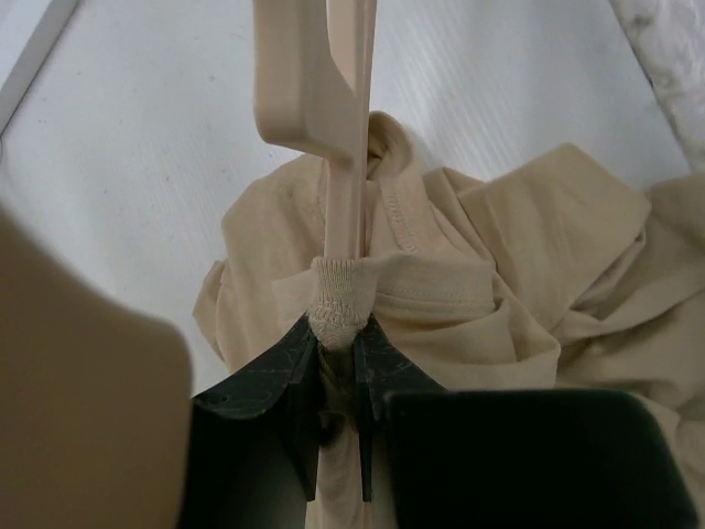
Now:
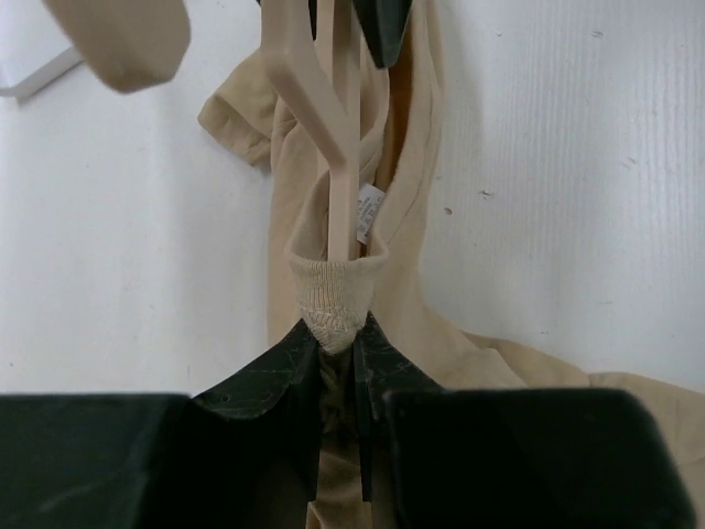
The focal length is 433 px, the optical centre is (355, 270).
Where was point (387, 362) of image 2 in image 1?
on the gripper
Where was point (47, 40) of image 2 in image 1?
out of view
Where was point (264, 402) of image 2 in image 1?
on the gripper
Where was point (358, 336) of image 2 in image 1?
on the gripper
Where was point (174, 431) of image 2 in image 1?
on the gripper
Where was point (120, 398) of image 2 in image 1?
on the gripper
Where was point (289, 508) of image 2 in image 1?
on the gripper
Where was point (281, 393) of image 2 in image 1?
on the gripper
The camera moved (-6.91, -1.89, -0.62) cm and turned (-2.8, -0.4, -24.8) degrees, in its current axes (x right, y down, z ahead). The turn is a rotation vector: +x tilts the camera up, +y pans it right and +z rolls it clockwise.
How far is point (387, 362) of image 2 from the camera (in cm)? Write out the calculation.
Same point in image 1: it moves with the camera, so can't triangulate
Estimated depth ≈ 9.4 cm
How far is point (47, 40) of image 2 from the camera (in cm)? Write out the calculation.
Same point in image 1: out of view, so can't triangulate
Estimated depth ≈ 41.3 cm
